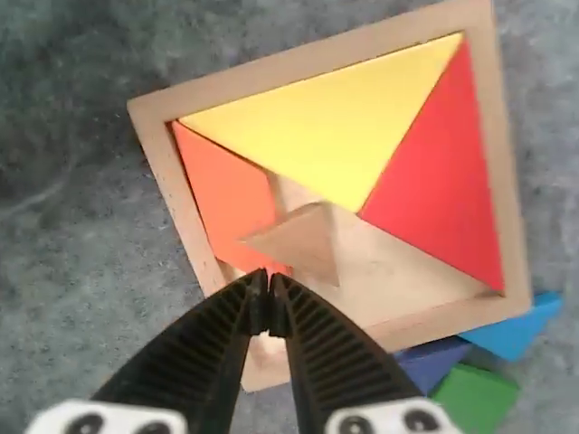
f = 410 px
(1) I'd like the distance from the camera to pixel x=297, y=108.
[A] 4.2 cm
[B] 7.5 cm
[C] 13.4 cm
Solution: C
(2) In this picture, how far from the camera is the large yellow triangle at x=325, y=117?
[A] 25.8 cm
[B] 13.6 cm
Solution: B
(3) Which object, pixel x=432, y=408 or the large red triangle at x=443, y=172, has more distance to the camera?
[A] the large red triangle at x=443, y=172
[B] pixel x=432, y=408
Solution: A
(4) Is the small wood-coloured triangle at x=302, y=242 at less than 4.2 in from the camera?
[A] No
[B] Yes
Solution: A
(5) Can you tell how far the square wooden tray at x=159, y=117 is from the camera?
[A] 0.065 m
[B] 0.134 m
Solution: B
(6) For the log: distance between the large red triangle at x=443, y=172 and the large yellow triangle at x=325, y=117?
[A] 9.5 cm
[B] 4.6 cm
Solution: B
